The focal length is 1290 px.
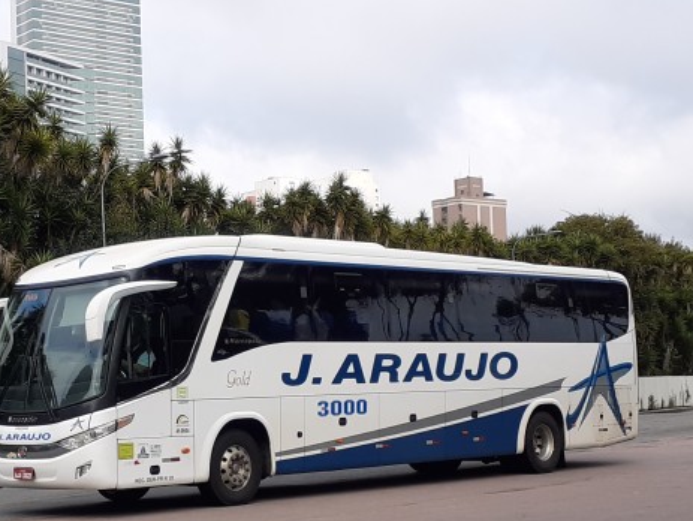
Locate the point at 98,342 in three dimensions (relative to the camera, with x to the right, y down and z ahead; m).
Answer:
(-3.04, 1.00, 15.76)

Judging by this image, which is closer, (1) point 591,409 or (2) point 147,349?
(2) point 147,349

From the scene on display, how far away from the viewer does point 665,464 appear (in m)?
22.8

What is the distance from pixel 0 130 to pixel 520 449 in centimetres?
2105

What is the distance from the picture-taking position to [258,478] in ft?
56.3

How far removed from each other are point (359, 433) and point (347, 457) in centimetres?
41

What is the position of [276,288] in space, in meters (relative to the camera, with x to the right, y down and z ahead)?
(-0.97, 0.38, 17.65)

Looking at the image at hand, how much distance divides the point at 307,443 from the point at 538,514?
13.6 feet

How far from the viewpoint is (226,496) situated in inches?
659

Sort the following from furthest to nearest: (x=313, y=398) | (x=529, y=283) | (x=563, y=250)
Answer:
(x=563, y=250) > (x=529, y=283) > (x=313, y=398)

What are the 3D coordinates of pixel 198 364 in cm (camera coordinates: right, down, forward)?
(-191, 134, 1658)

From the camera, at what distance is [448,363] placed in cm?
2016

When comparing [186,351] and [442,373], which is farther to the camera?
[442,373]

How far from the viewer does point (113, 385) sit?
15698mm

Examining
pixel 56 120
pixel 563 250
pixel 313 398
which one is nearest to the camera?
pixel 313 398

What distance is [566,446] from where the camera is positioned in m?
22.3

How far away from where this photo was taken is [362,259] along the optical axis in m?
19.1

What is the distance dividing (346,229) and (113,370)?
43.0m

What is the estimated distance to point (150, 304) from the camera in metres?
16.2

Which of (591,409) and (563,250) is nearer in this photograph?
(591,409)

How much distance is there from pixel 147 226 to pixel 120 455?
94.1 ft

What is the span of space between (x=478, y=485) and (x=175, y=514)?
17.7ft

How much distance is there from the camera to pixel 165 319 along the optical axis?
16.3m
